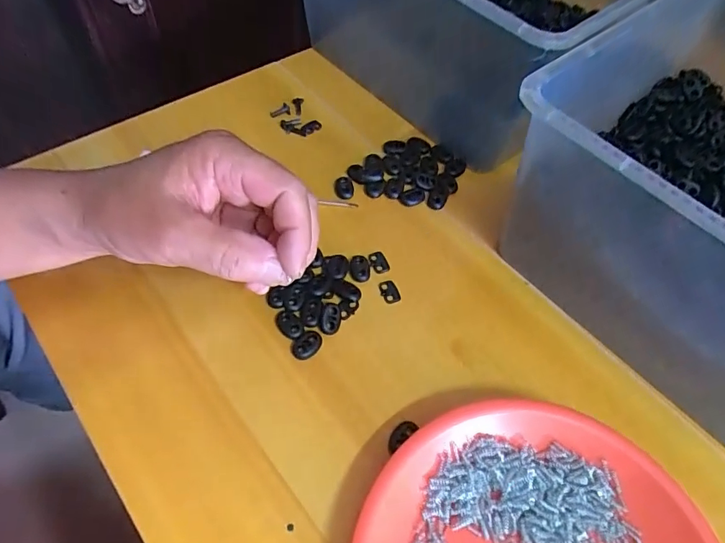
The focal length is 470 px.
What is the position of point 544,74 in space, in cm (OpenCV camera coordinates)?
(10.4, -11.3, 27.0)

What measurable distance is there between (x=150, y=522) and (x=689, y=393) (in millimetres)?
334

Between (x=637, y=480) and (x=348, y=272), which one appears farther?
(x=348, y=272)

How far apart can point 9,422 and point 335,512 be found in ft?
2.334

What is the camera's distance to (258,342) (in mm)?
318

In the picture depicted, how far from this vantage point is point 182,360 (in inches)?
12.18

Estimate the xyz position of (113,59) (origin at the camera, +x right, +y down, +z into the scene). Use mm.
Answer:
(-277, -236, 525)

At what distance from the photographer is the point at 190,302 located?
0.332 meters

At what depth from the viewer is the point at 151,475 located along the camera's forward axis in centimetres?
27.2

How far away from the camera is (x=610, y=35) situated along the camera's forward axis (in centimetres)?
30.8

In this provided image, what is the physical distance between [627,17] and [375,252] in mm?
232

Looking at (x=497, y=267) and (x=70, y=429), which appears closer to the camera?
(x=497, y=267)

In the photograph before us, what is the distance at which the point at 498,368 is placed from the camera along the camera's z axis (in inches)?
13.07

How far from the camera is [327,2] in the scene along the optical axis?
1.584ft

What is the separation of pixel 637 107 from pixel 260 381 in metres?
0.385

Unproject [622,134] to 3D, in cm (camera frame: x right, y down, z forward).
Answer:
(22.2, -11.7, 40.5)

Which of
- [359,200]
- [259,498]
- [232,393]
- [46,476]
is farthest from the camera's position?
[46,476]

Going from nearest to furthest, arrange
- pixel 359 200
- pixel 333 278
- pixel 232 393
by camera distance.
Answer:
1. pixel 232 393
2. pixel 333 278
3. pixel 359 200

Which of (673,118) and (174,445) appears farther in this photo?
(673,118)

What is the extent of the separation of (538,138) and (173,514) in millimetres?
298

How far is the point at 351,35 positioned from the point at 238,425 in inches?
17.54

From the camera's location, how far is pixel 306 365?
1.024 feet

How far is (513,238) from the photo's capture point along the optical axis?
360 millimetres
